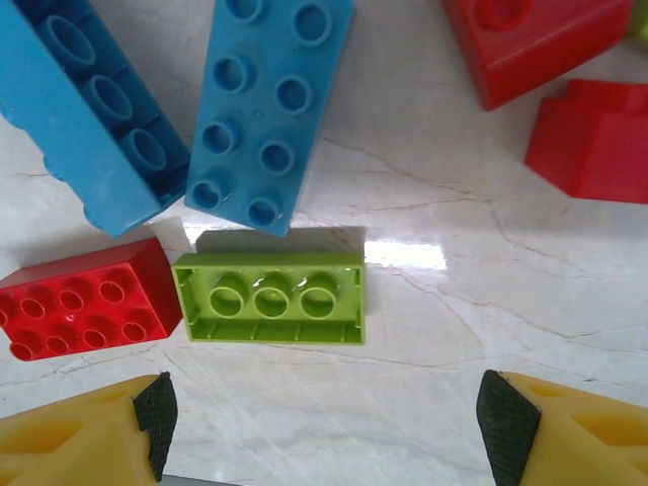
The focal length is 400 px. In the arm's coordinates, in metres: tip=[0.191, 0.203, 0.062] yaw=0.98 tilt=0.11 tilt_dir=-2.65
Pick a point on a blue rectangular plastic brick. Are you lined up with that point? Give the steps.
Blue rectangular plastic brick: pixel (73, 91)
Going straight down, the gripper lands at: (337, 297)
Error right in the picture ≈ -0.061 m
Error up in the picture ≈ 0.066 m
Picture right, in the arm's axes = (cos(yaw), sin(yaw)) = (cos(0.98), sin(0.98)) = (0.557, 0.830)
Picture up, in the arm's axes = (-sin(yaw), cos(yaw)) = (-0.830, 0.557)
Move = error right × picture right + error up × picture up = -0.061 × (0.557, 0.830) + 0.066 × (-0.830, 0.557) = (-0.089, -0.014) m
New position = tip + move = (0.191, 0.203) + (-0.089, -0.014) = (0.102, 0.189) m
Distance to move = √((-0.089)² + (-0.014)²) = 0.090 m
Lined up (within 0.02 m)? 0.090 ≥ 0.02, so no
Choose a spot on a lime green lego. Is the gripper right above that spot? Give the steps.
Lime green lego: pixel (239, 298)
Going straight down, the gripper lands at: (337, 297)
Error right in the picture ≈ -0.034 m
Error up in the picture ≈ -0.001 m
Picture right, in the arm's axes = (cos(yaw), sin(yaw)) = (cos(0.98), sin(0.98)) = (0.557, 0.830)
Picture up, in the arm's axes = (-sin(yaw), cos(yaw)) = (-0.830, 0.557)
Move = error right × picture right + error up × picture up = -0.034 × (0.557, 0.830) + (-0.001) × (-0.830, 0.557) = (-0.018, -0.029) m
New position = tip + move = (0.191, 0.203) + (-0.018, -0.029) = (0.173, 0.174) m
Distance to move = √((-0.018)² + (-0.029)²) = 0.034 m
Lined up (within 0.02 m)? 0.034 ≥ 0.02, so no
